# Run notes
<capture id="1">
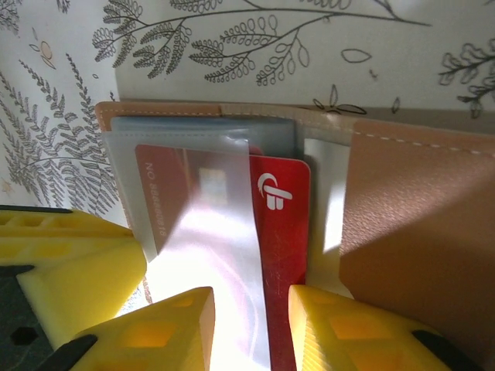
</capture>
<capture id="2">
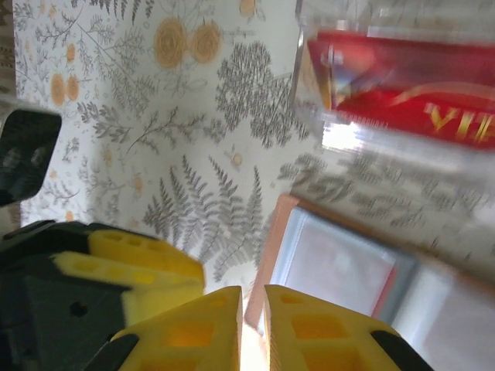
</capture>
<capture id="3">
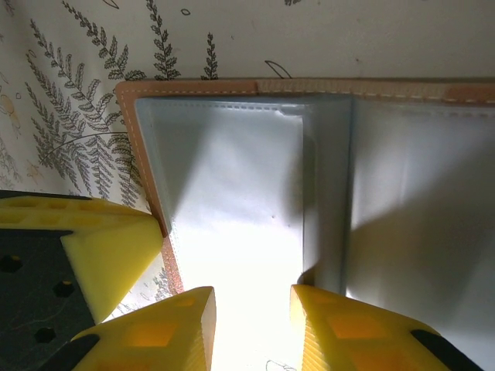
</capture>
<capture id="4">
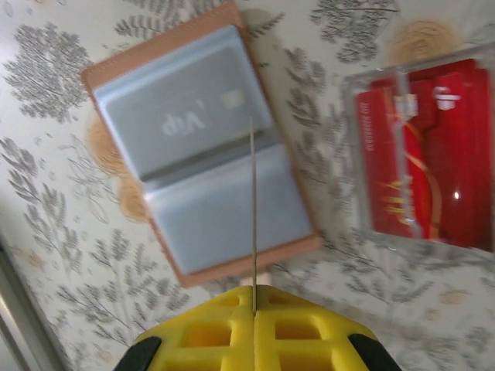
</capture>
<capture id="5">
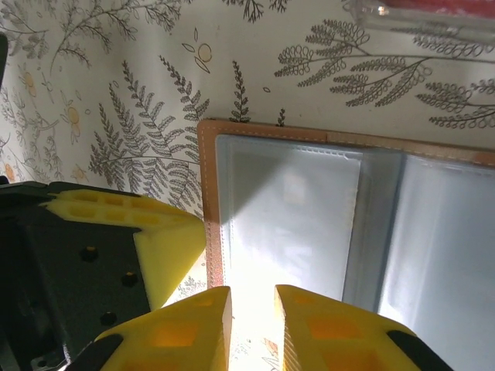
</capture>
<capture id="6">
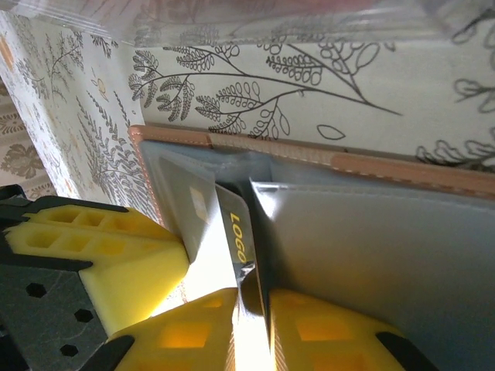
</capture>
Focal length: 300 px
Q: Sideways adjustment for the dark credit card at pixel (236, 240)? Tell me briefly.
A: 5 millimetres to the left, roughly.
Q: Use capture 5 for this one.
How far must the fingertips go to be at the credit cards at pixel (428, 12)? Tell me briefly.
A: 96 millimetres, roughly.
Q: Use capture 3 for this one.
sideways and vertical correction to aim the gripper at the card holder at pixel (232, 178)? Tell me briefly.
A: 6 millimetres to the left and 37 millimetres up should do it.
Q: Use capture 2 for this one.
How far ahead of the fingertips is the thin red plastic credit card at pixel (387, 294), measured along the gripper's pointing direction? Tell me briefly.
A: About 43 millimetres.
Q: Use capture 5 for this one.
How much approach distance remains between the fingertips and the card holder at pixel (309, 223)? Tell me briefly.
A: Close to 25 millimetres.
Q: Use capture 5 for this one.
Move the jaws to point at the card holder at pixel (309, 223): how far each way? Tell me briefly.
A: 21 millimetres to the right and 12 millimetres up.
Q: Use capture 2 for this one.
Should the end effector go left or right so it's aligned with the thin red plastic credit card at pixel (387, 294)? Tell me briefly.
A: I'm going with right.
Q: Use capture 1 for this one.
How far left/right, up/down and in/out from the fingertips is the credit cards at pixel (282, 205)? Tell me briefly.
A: I'd say 7 millimetres to the right, 34 millimetres up and 1 millimetre back.
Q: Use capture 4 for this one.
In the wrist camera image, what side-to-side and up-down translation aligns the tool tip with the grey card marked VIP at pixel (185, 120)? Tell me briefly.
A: Go 39 millimetres to the left and 31 millimetres up.
